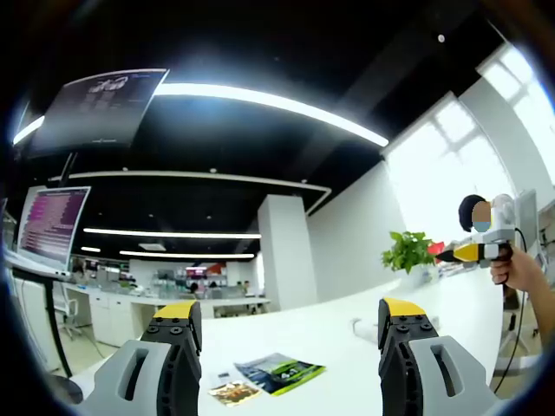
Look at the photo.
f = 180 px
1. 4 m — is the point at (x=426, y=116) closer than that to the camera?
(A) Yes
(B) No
(A)
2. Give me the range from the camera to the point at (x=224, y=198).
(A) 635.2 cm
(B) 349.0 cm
(B)
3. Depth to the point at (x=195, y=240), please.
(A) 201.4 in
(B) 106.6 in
(A)
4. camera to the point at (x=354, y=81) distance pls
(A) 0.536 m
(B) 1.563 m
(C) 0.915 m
(B)
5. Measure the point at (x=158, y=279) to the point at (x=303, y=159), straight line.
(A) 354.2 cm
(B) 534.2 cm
(B)
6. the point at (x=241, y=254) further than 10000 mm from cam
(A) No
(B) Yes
(A)
